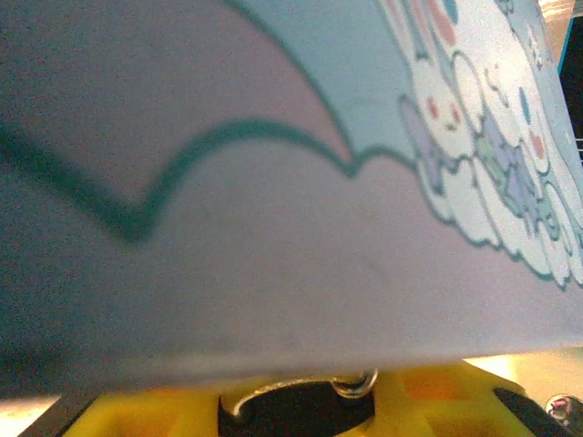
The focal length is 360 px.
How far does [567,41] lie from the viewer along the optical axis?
24.48 inches

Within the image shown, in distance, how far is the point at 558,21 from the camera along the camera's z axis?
0.529m

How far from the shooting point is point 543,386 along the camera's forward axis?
1.127 ft

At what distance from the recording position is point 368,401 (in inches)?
2.33

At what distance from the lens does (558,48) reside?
0.561 meters

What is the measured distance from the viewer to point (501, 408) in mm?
55

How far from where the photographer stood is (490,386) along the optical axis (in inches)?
2.34

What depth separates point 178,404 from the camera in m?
0.057
